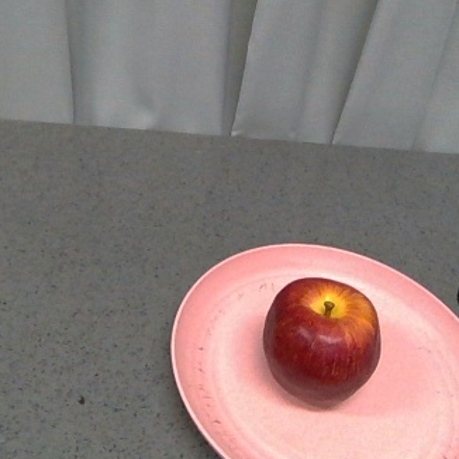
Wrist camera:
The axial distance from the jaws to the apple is 180 mm.
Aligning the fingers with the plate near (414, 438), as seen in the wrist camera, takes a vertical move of 272 mm down.
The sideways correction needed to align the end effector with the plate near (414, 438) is 154 mm right.
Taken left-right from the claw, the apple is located 87 mm right.
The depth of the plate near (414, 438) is 371 mm.
